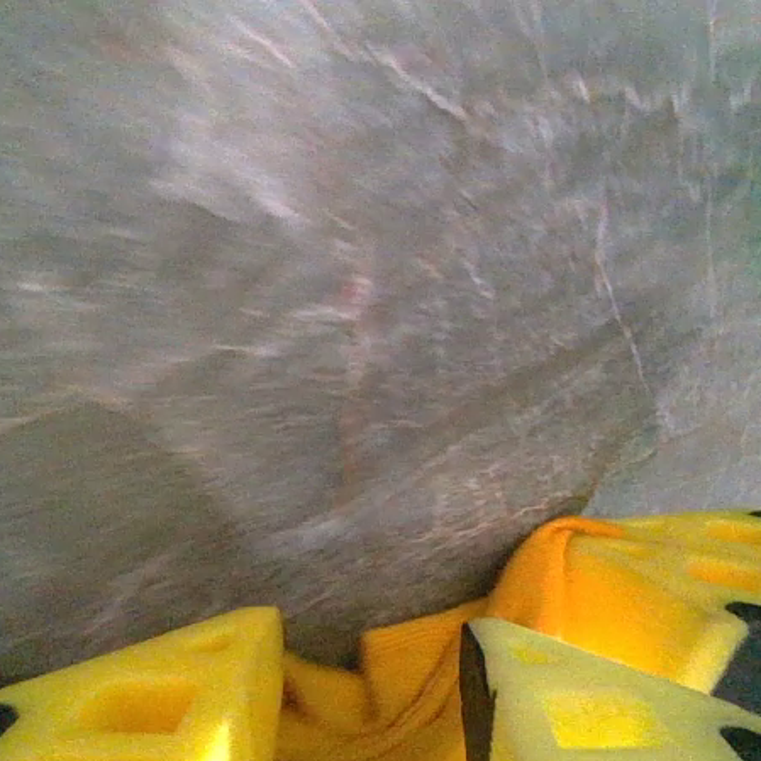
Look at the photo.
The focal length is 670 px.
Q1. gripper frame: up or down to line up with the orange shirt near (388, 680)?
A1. Down

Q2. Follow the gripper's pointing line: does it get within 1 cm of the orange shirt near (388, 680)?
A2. Nope

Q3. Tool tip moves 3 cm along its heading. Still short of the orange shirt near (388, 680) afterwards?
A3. Nope

